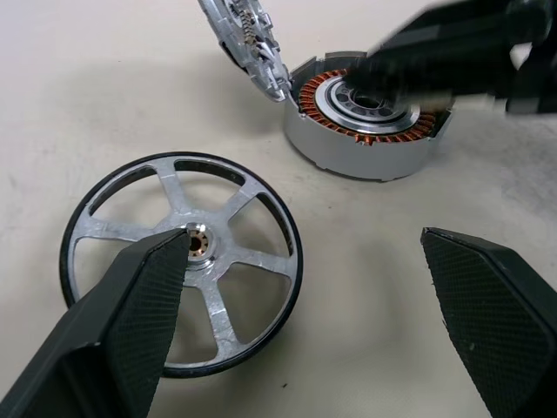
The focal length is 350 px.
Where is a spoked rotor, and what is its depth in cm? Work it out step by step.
Location: (223, 252)
Edges: (93, 189), (281, 326)
Size in the image = sqrt((281 - 93)**2 + (326 - 189)**2) = 233 px
Actual size ~ 7.9 cm
Distance = focal length * actual size / size in the image = 350 * 7.9 / 233 = 11.9 cm
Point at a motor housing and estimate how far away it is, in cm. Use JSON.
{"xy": [365, 131], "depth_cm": 17.0}
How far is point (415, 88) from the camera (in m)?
0.155
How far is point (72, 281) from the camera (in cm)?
10.3
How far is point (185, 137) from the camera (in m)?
0.185
